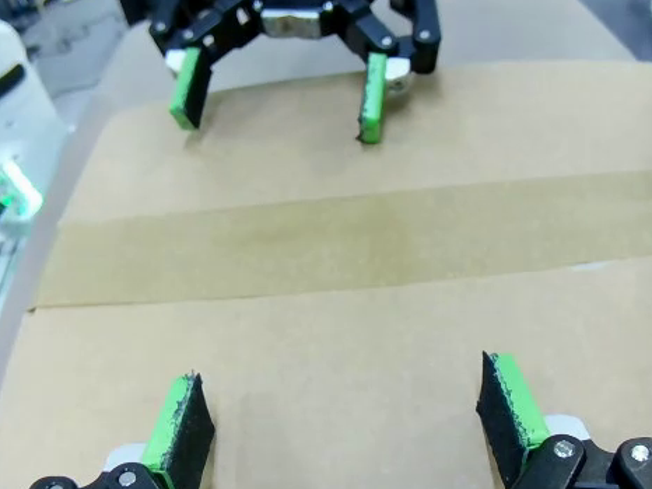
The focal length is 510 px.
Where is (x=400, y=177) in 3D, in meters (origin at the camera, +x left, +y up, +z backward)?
(-0.032, 0.029, -0.217)

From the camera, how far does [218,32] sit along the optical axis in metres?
0.248

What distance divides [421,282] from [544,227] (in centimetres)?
5.6

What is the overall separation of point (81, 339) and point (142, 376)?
0.032m

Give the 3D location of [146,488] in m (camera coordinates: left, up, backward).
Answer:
(0.036, -0.048, -0.089)

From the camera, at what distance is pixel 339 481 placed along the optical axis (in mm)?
128

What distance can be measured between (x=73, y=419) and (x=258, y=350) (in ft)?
0.221

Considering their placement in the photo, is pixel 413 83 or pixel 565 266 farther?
pixel 413 83

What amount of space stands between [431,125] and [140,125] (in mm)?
160

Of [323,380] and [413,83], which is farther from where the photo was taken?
[413,83]

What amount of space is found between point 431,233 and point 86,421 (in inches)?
5.60

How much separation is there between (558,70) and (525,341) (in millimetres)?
183

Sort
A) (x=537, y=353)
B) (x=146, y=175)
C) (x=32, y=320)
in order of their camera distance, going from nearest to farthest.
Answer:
1. (x=537, y=353)
2. (x=32, y=320)
3. (x=146, y=175)

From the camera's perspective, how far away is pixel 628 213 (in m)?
0.187

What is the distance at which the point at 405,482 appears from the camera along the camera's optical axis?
126mm

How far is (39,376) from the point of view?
0.160 m

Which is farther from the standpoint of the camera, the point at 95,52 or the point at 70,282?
the point at 95,52

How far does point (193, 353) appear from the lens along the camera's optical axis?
0.528 ft

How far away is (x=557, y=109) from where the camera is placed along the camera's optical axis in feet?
0.774

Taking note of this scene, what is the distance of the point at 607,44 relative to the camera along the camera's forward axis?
47.6cm

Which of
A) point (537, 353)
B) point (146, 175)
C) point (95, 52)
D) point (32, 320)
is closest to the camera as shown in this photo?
point (537, 353)

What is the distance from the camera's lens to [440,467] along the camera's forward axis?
0.417 ft

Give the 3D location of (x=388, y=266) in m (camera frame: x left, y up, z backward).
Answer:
(-0.023, -0.008, -0.186)
